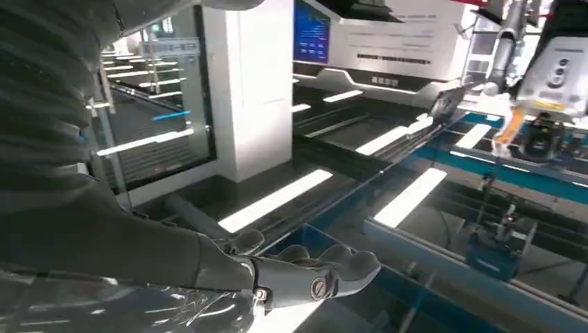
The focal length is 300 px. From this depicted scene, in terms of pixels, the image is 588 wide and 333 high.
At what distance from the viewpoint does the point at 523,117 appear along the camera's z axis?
1629 millimetres

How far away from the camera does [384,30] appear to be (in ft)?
23.96
